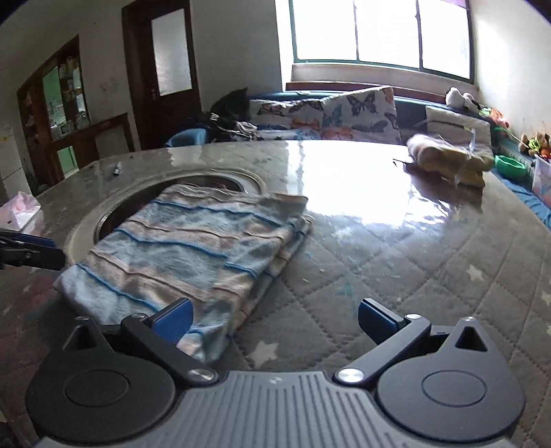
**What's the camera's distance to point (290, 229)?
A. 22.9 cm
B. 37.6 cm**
A

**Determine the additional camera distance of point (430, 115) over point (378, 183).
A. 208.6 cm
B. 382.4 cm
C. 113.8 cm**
C

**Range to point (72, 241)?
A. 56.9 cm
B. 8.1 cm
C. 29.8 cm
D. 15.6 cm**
C

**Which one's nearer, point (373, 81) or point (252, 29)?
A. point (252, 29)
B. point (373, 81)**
A

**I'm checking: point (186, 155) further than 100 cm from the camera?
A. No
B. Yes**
A

